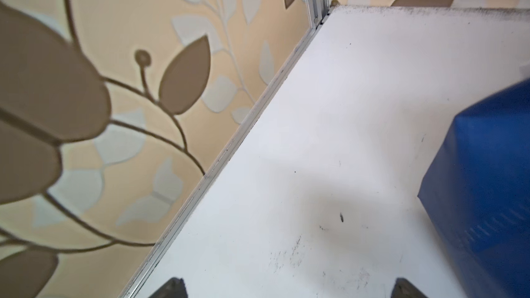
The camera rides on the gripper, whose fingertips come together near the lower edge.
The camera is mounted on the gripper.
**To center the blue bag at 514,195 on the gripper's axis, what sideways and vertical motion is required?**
Right by 10.4 centimetres and up by 3.5 centimetres.

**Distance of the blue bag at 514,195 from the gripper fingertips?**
Approx. 11.1 centimetres.

